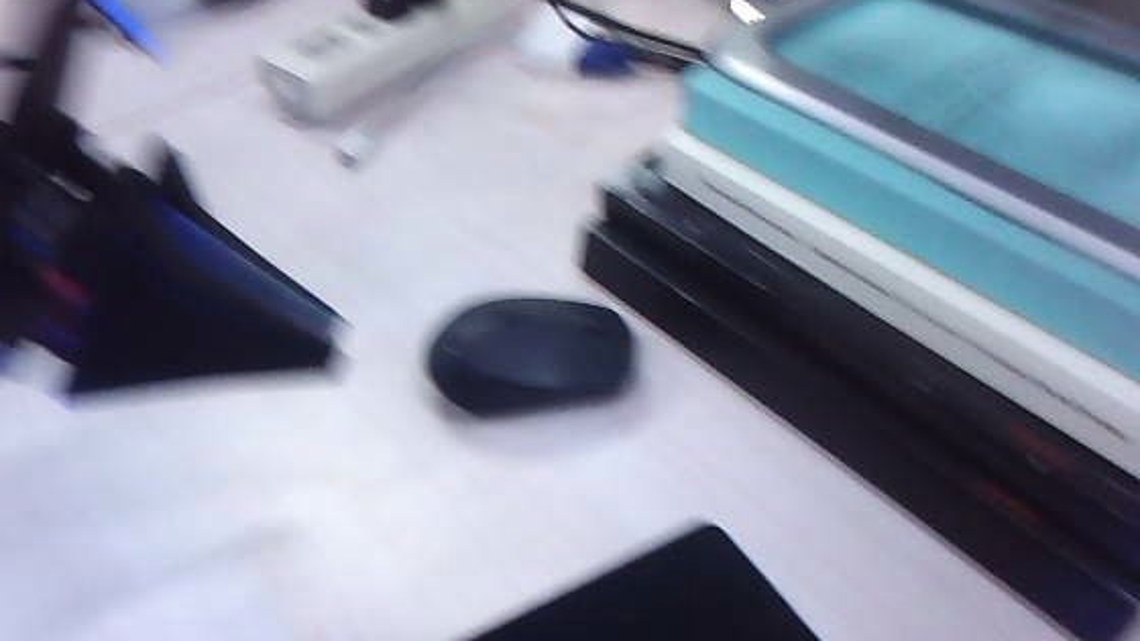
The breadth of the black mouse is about 2.0 inches.
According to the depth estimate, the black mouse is 16.1 inches from the camera.
